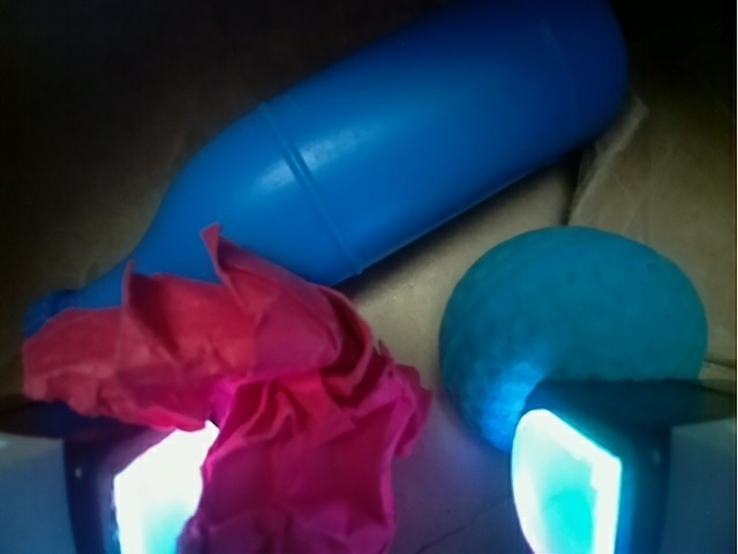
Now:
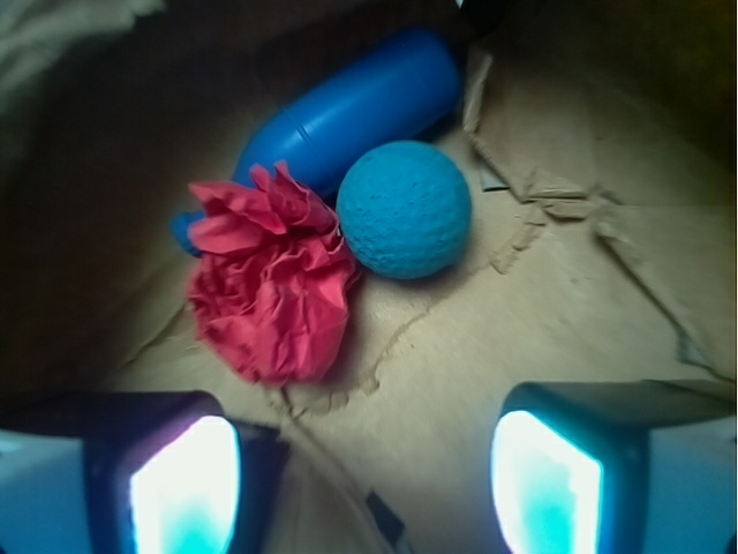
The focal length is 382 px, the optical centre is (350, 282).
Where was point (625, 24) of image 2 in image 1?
out of view
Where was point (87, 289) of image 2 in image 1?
out of view
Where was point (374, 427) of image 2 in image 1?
out of view
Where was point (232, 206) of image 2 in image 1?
moved
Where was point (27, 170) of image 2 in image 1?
out of view
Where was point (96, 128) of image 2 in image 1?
out of view
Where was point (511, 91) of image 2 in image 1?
[661, 146]
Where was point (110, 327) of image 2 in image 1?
out of view
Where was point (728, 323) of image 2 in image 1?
out of view
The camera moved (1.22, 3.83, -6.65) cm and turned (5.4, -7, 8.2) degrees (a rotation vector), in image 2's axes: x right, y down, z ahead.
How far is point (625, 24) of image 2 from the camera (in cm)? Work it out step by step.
Same point in image 1: out of view, so can't triangulate
Depth by eye ≈ 11.7 cm
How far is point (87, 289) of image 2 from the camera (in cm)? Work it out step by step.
Same point in image 1: out of view, so can't triangulate
Depth by eye ≈ 12.9 cm
